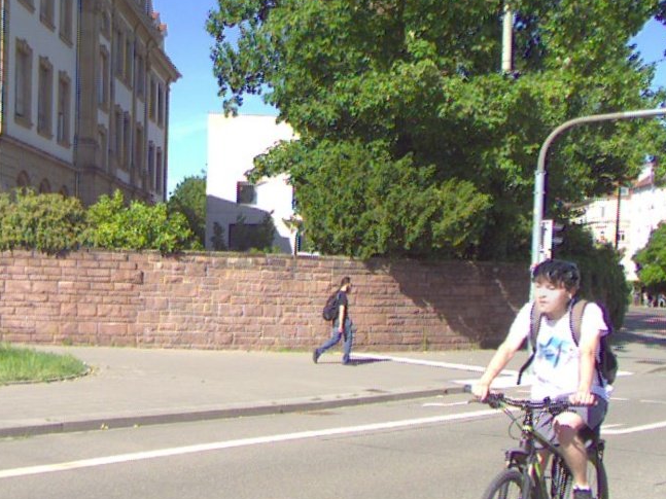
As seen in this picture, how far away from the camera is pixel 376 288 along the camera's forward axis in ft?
87.9

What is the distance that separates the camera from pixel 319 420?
518 inches

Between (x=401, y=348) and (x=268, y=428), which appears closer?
(x=268, y=428)

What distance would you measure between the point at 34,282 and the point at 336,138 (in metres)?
9.60

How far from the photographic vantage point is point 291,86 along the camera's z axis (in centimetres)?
2821

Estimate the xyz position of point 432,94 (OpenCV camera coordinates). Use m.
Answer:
(2.23, -3.54, 25.84)

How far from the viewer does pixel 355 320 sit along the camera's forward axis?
26.4 m

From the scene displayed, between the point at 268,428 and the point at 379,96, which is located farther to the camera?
the point at 379,96

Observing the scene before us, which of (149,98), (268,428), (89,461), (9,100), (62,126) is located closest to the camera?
(89,461)

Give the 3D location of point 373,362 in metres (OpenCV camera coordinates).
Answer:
(0.80, 2.32, 22.69)

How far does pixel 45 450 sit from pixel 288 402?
17.6 ft

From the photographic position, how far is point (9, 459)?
8938 mm

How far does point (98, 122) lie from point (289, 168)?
19890 millimetres

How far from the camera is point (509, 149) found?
27.2 m

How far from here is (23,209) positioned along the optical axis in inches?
886

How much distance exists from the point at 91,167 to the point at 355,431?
1377 inches

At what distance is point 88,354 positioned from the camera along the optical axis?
64.4ft

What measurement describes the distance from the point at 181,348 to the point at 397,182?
7.23 meters

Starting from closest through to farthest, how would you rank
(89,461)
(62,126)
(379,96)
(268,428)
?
(89,461)
(268,428)
(379,96)
(62,126)

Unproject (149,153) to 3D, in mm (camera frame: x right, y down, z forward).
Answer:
(-11319, -5864, 63900)

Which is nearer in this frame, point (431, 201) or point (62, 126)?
point (431, 201)

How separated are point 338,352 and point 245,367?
6.08 metres

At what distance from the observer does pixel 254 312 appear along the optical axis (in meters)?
24.8
